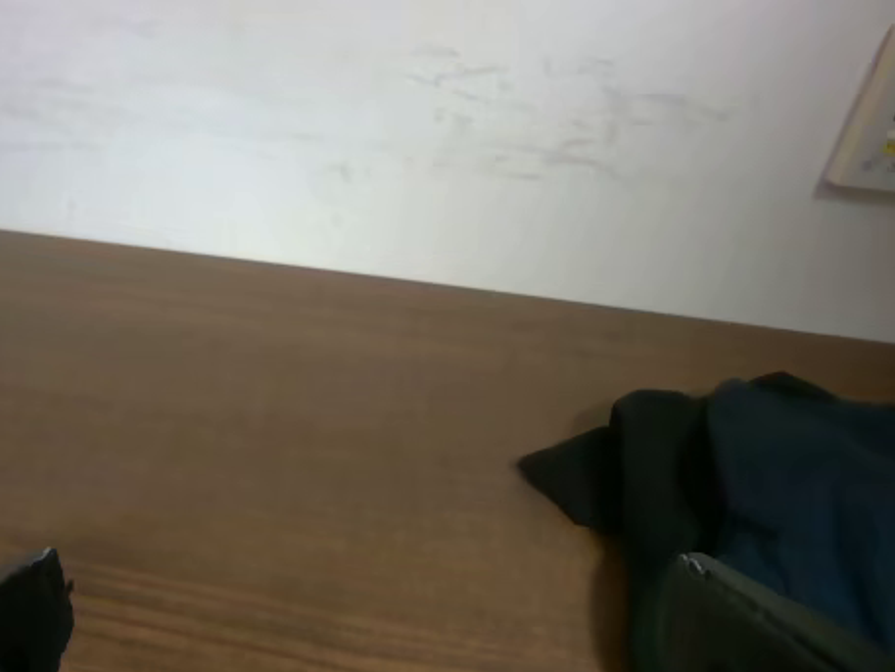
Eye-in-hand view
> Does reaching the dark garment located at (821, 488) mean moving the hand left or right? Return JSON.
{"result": "right"}
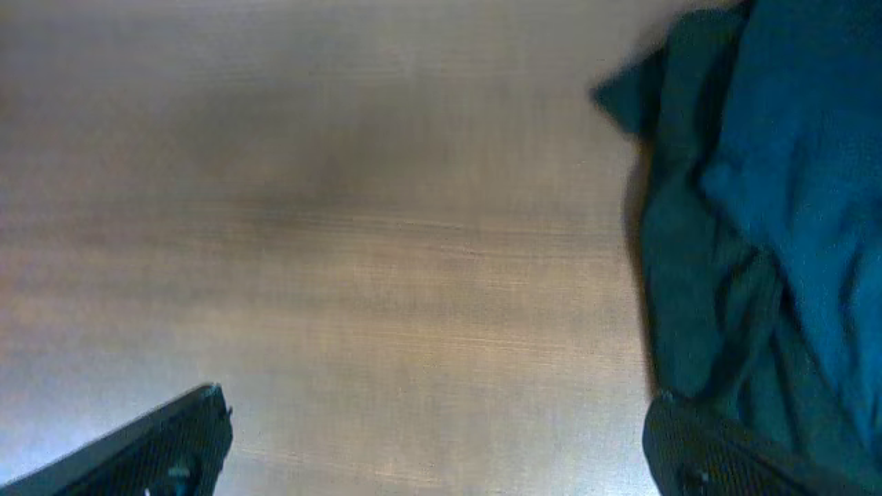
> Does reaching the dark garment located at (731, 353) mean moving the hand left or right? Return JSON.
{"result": "right"}
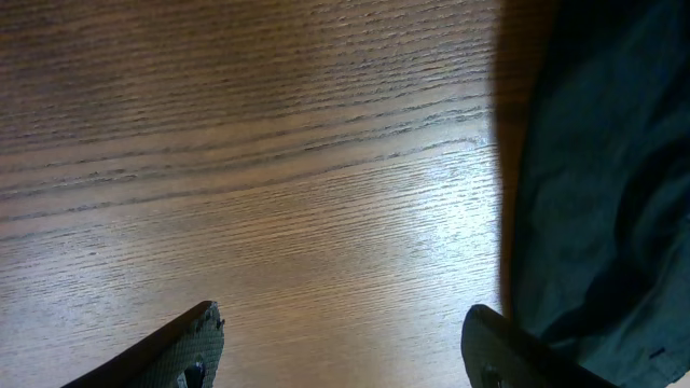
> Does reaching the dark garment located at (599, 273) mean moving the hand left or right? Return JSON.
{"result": "right"}
